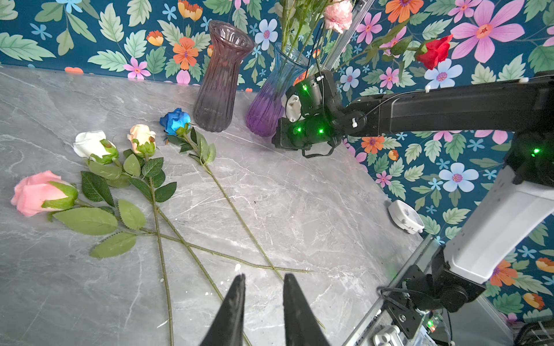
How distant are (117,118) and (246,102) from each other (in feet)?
1.267

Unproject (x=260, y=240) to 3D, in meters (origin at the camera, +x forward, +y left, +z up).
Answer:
(0.395, 0.011, -0.124)

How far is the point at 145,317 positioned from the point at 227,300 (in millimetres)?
269

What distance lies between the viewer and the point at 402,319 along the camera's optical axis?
0.405 m

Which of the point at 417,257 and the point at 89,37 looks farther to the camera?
the point at 417,257

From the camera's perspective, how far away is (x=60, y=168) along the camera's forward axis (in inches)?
12.67

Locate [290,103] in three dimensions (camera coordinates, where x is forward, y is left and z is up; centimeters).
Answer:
(46.1, -5.9, 16.0)

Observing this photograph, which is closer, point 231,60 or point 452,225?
point 231,60

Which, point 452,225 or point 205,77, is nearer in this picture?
point 205,77

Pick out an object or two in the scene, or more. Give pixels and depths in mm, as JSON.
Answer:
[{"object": "blue rose", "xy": [175, 120], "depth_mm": 414}, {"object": "blue-and-purple vase", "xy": [267, 110], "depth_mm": 555}]

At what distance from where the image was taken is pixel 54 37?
1.350ft

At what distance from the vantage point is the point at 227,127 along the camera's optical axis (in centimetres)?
54.4

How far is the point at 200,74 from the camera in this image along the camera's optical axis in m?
0.628

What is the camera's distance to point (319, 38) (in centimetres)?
74.0

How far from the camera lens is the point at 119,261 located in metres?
0.282

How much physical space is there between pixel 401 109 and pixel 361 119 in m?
0.057

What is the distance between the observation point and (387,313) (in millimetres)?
416

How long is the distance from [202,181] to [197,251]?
142 mm
